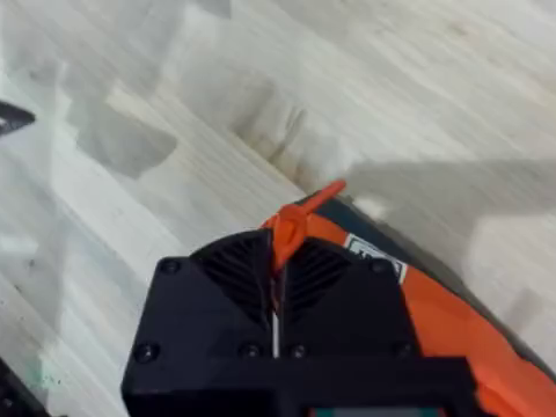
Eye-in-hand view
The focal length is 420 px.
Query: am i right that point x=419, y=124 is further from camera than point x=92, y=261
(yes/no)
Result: no
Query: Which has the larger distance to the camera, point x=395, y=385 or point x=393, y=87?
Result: Between point x=395, y=385 and point x=393, y=87, the more distant from the lens is point x=393, y=87.
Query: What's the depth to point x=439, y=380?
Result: The depth of point x=439, y=380 is 104 mm.
